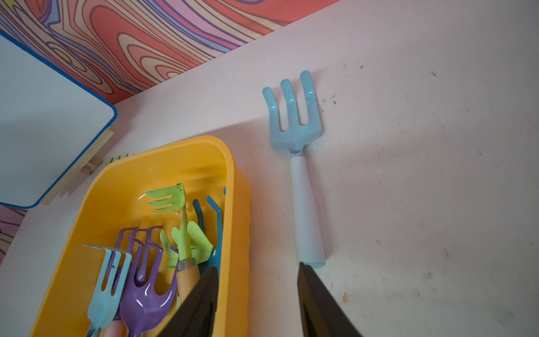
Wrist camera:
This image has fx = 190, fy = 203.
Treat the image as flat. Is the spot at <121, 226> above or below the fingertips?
above
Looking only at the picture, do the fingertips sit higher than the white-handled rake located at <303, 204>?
no
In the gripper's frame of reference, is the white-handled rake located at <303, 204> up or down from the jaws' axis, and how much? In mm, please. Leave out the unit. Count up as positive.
-25
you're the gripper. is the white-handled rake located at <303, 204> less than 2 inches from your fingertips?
no
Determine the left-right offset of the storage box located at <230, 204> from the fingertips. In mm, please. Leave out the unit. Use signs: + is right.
-29
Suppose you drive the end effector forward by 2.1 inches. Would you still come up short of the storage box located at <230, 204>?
yes
